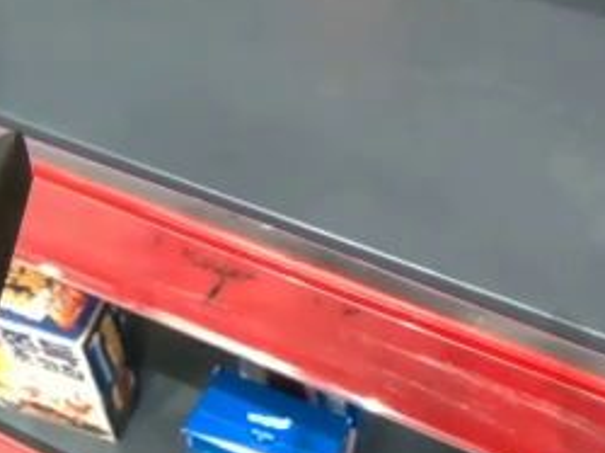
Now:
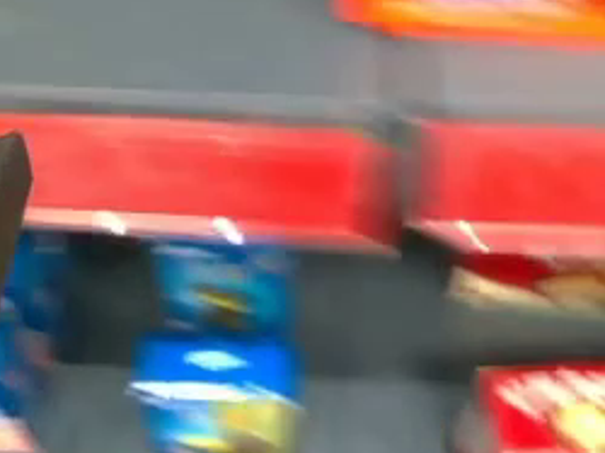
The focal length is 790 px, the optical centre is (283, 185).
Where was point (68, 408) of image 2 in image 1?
out of view
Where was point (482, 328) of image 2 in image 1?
out of view
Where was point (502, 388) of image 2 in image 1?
out of view
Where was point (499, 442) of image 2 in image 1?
out of view
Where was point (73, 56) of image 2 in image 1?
out of view
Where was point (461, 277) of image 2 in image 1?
out of view
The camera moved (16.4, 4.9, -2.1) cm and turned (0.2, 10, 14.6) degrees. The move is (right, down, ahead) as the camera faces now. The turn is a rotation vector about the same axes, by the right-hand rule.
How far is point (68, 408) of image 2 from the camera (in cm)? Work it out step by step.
Match in image 1: out of view, so can't triangulate
Estimated depth ≈ 56.9 cm
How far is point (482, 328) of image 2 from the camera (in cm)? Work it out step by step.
Match in image 1: out of view, so can't triangulate
Estimated depth ≈ 69.9 cm
